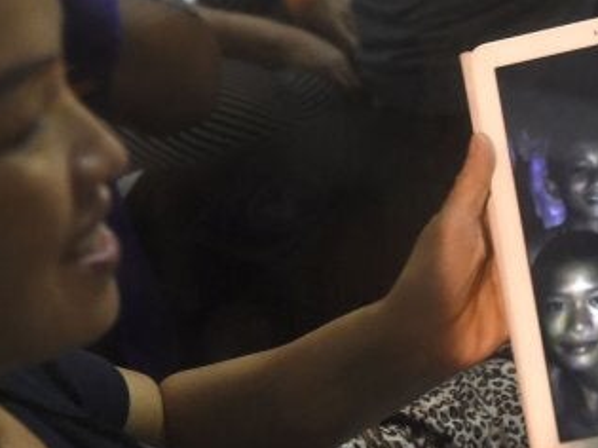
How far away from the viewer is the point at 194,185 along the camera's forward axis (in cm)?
80

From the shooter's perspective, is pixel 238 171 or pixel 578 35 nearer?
pixel 578 35

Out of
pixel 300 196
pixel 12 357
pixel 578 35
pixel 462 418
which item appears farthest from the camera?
pixel 300 196

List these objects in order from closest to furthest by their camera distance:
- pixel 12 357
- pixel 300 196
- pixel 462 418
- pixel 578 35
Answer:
pixel 12 357 < pixel 578 35 < pixel 462 418 < pixel 300 196

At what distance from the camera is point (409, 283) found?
654 millimetres

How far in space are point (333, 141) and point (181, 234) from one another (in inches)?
5.4

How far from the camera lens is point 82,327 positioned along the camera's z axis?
0.43 meters

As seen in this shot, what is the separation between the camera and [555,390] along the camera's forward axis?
1.82 ft

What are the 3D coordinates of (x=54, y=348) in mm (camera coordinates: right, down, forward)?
(-85, 43, 429)

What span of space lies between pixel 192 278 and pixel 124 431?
26cm

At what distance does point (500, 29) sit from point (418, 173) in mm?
109

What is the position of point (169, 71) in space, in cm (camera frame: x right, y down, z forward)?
(-7, -8, 68)

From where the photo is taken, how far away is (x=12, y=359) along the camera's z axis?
0.43 m

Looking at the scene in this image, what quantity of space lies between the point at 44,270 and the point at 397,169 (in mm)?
468

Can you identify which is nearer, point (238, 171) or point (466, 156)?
point (466, 156)

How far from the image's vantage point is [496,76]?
0.59m

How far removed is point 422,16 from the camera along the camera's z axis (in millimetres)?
871

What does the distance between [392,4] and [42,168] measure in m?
0.54

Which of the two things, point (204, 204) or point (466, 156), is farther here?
point (204, 204)

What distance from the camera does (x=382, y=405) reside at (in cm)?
67

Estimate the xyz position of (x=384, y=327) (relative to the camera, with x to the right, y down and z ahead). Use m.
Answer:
(0.05, 0.06, 0.66)

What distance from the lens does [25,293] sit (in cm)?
40

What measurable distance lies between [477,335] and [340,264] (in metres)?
0.18
